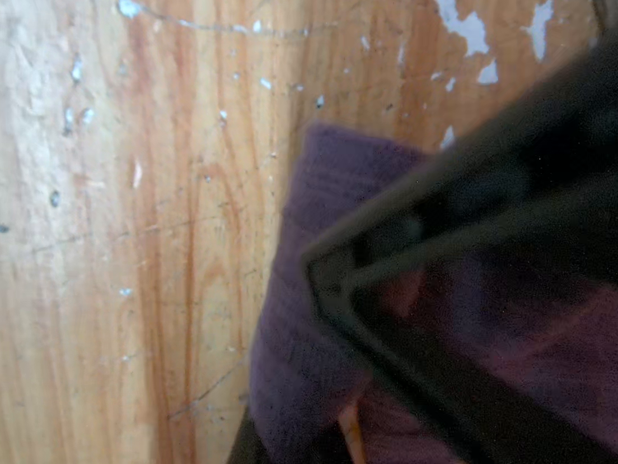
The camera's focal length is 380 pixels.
Q: Measure the straight-line distance from the point at (279, 66) to the point at (204, 51). Answer in millimetres. Number only.
A: 17
Q: Looking at this photo, what's the depth of the point at (279, 66)? Answer in millimetres. Number only.
A: 85
Q: What is the distance between the camera and the point at (214, 116)? Answer in millimetres. Number only.
A: 84
Q: The point at (459, 84) — depth? Answer in millimetres. Number only.
A: 99
Q: I want to know how far the point at (64, 108) is from the camera. Answer in millimetres. Number only.
A: 76
Q: Given 40 millimeters, is the point at (431, 6) nearer the camera than that?
A: No.
Q: At what distance from the camera does the point at (171, 300) appear? Answer in millimetres. Number only.
A: 96
Q: Give me the depth of the point at (204, 51). Answer in millimetres. Number only.
A: 79
